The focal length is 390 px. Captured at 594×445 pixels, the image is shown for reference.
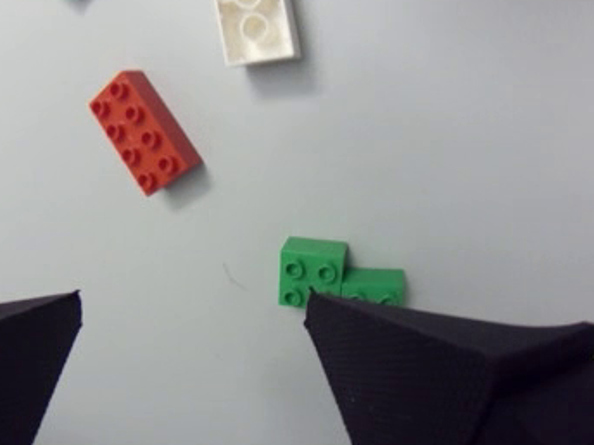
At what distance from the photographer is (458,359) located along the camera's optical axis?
5.7 centimetres

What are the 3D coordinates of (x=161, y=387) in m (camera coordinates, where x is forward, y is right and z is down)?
(0.271, -0.098, 0.129)

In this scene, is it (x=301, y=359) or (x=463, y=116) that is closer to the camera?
(x=463, y=116)

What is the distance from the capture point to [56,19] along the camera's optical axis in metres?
0.19

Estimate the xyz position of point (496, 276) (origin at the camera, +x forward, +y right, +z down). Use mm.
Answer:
(191, 109, 29)

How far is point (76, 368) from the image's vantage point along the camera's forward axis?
0.959 ft

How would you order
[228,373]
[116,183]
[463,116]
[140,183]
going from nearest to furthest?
[463,116], [140,183], [116,183], [228,373]

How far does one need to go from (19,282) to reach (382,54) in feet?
1.07

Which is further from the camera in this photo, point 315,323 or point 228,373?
point 228,373

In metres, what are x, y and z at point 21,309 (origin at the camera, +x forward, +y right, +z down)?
(0.068, -0.058, 0.020)

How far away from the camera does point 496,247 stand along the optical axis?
7.33 inches

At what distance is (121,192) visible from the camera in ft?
0.72

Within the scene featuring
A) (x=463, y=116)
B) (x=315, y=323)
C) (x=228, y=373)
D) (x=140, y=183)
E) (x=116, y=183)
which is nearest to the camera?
(x=315, y=323)

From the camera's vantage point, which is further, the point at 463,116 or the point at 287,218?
the point at 287,218

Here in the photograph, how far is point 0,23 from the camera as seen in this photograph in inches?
7.70

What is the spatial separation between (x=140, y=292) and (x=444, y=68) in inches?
8.80

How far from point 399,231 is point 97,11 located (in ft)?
0.69

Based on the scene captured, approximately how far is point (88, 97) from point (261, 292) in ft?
0.51

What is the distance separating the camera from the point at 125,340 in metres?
0.26

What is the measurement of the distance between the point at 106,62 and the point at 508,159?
224 millimetres

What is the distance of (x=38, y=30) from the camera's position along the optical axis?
19.3cm

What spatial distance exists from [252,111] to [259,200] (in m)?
0.05

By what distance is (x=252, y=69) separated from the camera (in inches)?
7.15
